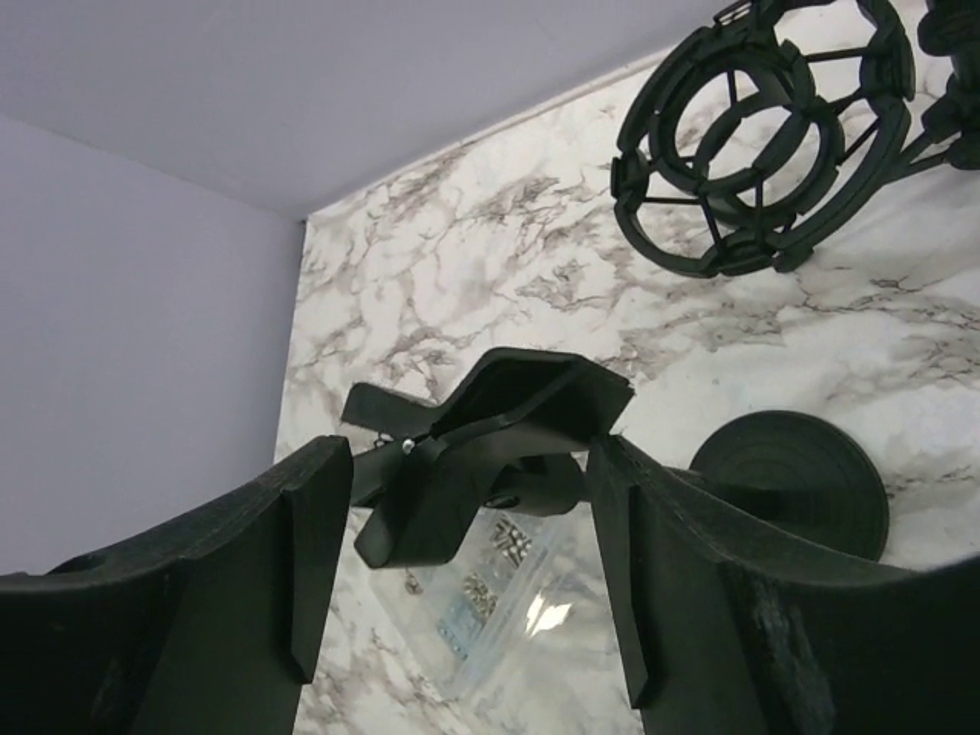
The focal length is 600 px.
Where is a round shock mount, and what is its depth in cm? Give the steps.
Pixel: (770, 236)
Edges: (619, 138), (904, 138)
Size in the image = 904 - 619 = 285 px
Actual size ≈ 9.5 cm
Distance = focal length × actual size / size in the image = 600 × 9.5 / 285 = 20.0 cm
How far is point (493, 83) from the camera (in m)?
0.531
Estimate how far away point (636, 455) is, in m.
0.123
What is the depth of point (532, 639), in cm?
44.9
